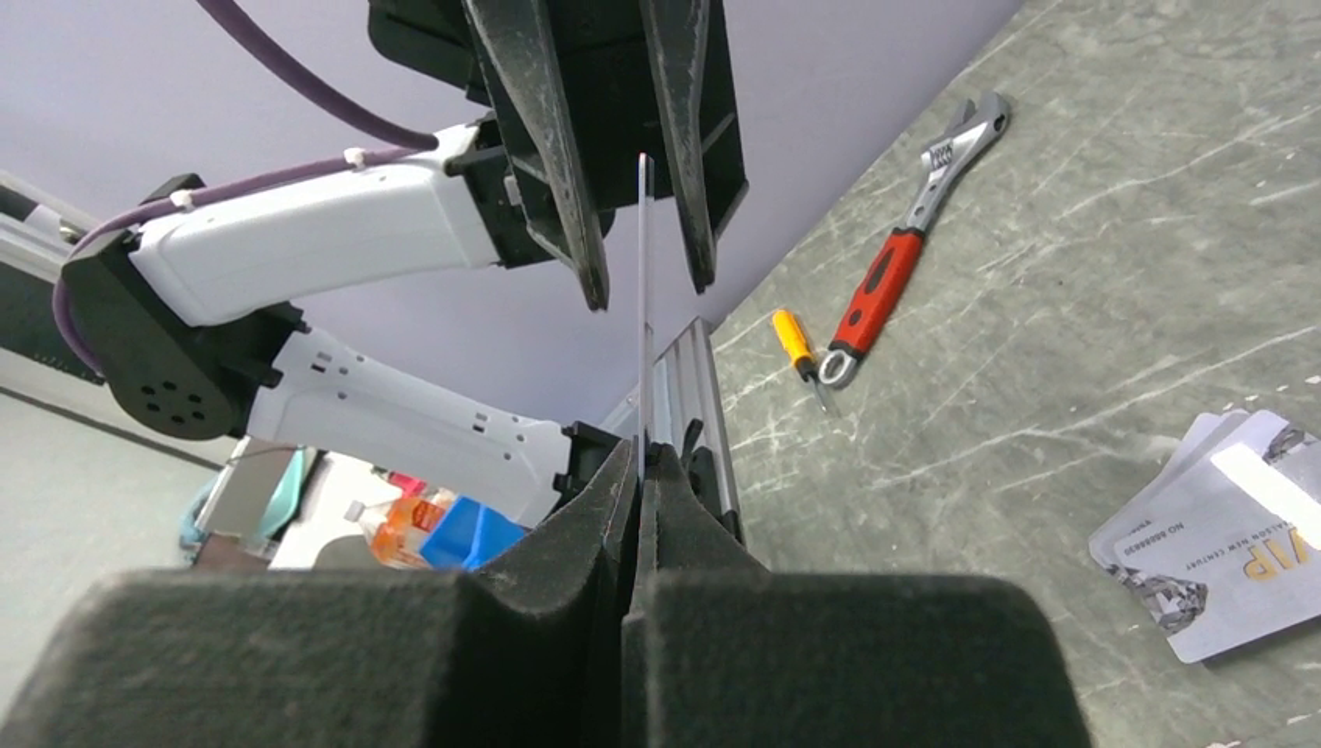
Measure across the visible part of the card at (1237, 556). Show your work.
Actual span ≈ 6.9 cm
Endpoints: (1201, 462), (1267, 635)
Span in pixels = √((1267 - 1201)² + (635 - 462)²) = 185 px
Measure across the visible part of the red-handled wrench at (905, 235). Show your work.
Actual span ≈ 25.1 cm
Endpoints: (819, 377), (993, 92)
Span in pixels = √((993 - 819)² + (377 - 92)²) = 334 px
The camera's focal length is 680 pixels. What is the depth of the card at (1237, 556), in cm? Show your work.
Distance from the camera = focal length × actual span / span in pixels = 680 × 6.9 / 185 = 25.4 cm
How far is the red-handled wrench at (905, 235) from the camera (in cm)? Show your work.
Distance from the camera = focal length × actual span / span in pixels = 680 × 25.1 / 334 = 51.1 cm
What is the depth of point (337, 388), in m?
0.414
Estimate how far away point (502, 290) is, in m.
0.733
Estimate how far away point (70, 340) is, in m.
0.359
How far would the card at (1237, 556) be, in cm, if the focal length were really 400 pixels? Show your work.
Distance from the camera = focal length × actual span / span in pixels = 400 × 6.9 / 185 = 14.9 cm
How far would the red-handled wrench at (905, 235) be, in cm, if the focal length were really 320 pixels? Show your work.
Distance from the camera = focal length × actual span / span in pixels = 320 × 25.1 / 334 = 24.0 cm
